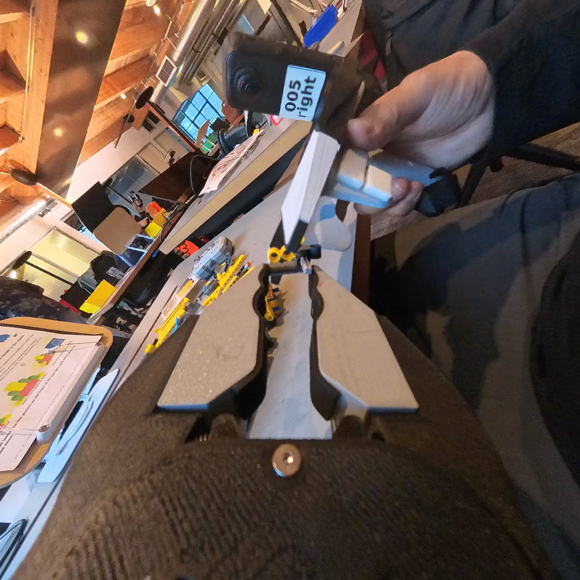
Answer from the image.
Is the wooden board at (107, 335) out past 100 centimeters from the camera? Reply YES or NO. NO
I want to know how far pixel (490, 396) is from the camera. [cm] 19.2 centimeters
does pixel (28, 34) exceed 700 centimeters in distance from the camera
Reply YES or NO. NO
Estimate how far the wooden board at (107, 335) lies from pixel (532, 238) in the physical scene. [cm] 80.3 centimeters
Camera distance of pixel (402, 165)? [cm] 19.3 centimeters
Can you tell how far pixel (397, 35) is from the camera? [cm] 63.8 centimeters
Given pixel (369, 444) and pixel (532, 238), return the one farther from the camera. Pixel (532, 238)
